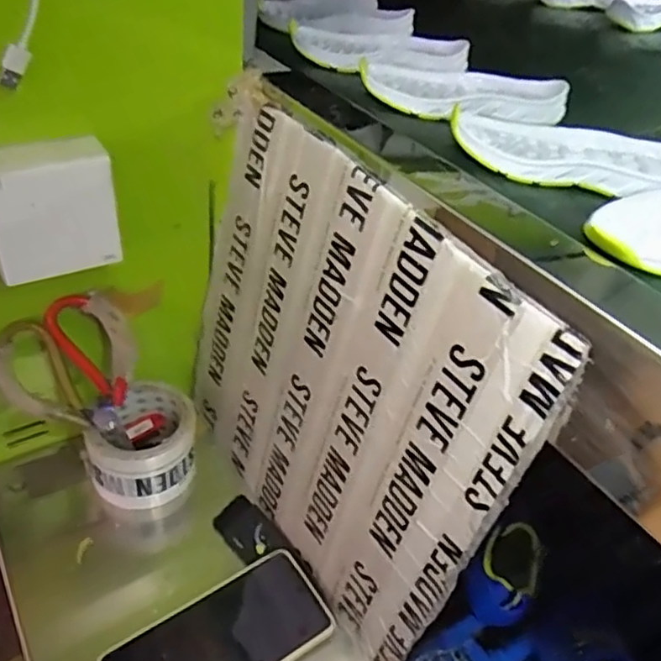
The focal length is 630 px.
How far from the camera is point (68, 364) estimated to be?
574mm

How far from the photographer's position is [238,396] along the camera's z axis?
1.936ft

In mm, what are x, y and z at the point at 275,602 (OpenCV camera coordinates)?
(-44, 218, 505)

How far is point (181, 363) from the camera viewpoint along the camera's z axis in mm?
733

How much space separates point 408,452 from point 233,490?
10.19 inches

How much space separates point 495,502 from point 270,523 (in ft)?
0.879

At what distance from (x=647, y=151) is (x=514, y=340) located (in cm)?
20.6

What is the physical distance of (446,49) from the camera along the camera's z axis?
0.572 metres

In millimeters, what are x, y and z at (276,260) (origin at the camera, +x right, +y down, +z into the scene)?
(-44, -56, 504)

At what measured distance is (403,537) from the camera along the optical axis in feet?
1.401

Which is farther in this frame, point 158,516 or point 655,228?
point 158,516

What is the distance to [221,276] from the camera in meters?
0.576

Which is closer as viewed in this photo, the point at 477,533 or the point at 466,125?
the point at 477,533

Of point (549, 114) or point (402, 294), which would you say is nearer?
point (402, 294)

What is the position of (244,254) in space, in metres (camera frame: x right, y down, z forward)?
(-0.074, -0.066, 0.539)

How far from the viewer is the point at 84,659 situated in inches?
30.81

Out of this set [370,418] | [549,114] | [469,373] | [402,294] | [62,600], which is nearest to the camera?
[469,373]

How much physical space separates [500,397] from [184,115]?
1.166 ft

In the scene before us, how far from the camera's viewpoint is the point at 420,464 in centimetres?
40.2

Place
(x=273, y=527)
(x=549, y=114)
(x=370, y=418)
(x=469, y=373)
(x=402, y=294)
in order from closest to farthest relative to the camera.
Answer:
1. (x=469, y=373)
2. (x=402, y=294)
3. (x=370, y=418)
4. (x=549, y=114)
5. (x=273, y=527)

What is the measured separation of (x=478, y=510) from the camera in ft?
1.214

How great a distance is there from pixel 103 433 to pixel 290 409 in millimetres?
171

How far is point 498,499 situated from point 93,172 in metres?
0.334
